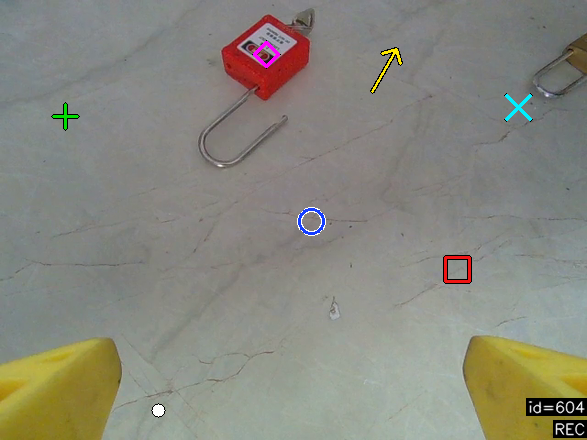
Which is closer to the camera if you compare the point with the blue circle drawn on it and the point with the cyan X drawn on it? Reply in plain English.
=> Comparing how far the point with the blue circle drawn on it and the point with the cyan X drawn on it are from the camera, the nearer is the point with the blue circle drawn on it.
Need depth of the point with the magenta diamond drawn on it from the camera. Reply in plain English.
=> The distance from the camera to the point with the magenta diamond drawn on it is 9.0 in.
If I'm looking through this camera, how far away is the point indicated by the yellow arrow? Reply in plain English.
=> In this image, the depth of the point indicated by the yellow arrow is roughly 10.2 in.
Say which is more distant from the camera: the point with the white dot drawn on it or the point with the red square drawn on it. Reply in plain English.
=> When the point with the white dot drawn on it and the point with the red square drawn on it are compared by camera distance, the farther is the point with the red square drawn on it.
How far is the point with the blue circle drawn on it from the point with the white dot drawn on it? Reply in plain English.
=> The point with the blue circle drawn on it and the point with the white dot drawn on it are 4.8 in apart.
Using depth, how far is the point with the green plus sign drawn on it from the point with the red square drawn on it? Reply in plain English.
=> The actual distance between the point with the green plus sign drawn on it and the point with the red square drawn on it is close to 10.1 in.
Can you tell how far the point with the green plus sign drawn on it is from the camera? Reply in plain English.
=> The point with the green plus sign drawn on it is at a depth of 9.1 in.
